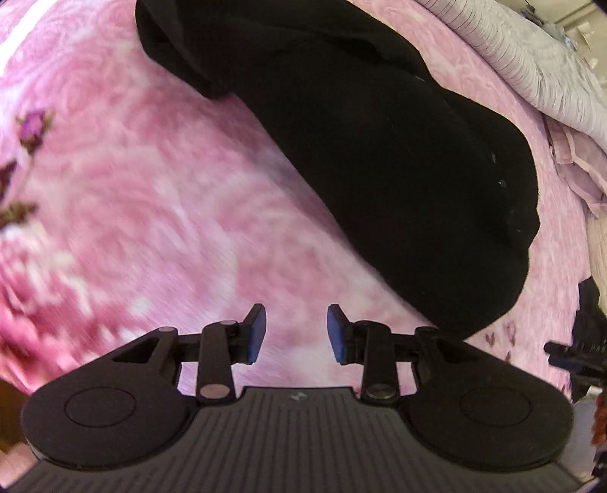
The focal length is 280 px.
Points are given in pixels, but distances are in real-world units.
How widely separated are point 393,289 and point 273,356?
0.12 metres

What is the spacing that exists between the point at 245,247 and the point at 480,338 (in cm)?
28.8

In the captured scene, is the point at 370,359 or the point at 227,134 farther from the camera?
the point at 227,134

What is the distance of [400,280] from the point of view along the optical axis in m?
0.23

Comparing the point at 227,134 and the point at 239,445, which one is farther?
the point at 227,134

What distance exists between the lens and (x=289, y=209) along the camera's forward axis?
207 mm

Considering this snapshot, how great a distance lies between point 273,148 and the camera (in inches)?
8.25

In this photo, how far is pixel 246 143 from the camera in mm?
202

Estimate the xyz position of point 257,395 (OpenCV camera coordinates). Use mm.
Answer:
(-10, 36, 59)

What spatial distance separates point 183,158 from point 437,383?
0.19m

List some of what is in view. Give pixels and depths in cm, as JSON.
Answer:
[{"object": "pink bedspread", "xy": [133, 190], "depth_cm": 16.4}]

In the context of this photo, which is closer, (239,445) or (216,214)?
(239,445)

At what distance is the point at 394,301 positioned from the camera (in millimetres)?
228

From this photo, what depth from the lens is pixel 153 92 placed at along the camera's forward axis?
0.18 m

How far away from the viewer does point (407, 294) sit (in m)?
0.23

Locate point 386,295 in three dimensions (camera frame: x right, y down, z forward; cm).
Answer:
(7.4, 4.4, 22.6)

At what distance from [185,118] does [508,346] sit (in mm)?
473

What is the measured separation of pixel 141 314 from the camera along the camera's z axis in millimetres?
153
